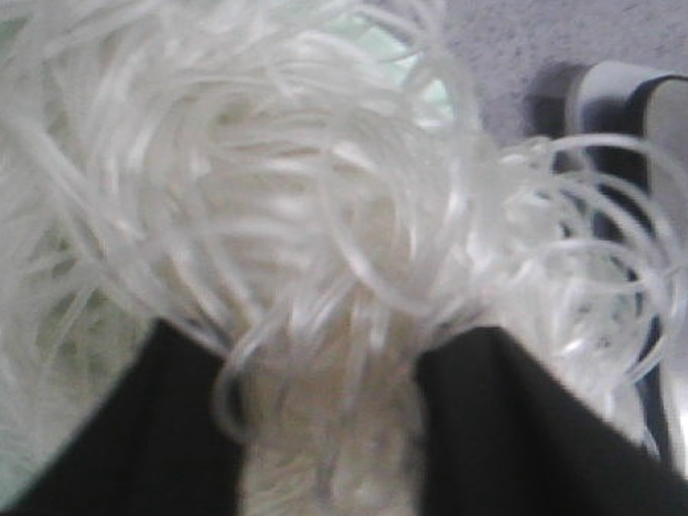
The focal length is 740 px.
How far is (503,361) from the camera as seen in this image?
4.00 inches

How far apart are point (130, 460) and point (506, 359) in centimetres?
4.9

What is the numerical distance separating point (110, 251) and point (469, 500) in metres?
0.070

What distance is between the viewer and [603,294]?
16.4 cm

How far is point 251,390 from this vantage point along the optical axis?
10.4 centimetres

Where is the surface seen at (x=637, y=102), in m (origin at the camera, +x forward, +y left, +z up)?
(0.229, -0.090, 0.048)

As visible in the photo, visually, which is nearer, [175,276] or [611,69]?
[175,276]

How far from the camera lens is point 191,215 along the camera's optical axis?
117 millimetres

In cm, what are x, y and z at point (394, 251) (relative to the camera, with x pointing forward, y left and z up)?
(11.7, -0.8, 0.1)

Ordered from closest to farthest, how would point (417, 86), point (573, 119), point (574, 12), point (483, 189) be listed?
point (483, 189), point (417, 86), point (573, 119), point (574, 12)

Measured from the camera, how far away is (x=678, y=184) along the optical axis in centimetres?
22.9

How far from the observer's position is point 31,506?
7.6 centimetres

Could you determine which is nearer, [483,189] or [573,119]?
[483,189]

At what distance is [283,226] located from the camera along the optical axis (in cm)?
11.4

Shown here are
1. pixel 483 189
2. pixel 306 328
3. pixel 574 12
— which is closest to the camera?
pixel 306 328

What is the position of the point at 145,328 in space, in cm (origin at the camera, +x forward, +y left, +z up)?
(12.8, 3.4, -1.2)

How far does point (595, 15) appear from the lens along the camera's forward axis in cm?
27.6

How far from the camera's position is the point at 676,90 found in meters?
0.234

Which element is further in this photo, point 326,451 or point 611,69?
point 611,69

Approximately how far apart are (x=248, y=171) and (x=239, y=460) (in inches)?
1.90

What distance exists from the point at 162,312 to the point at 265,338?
18mm

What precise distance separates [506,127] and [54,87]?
0.153 meters
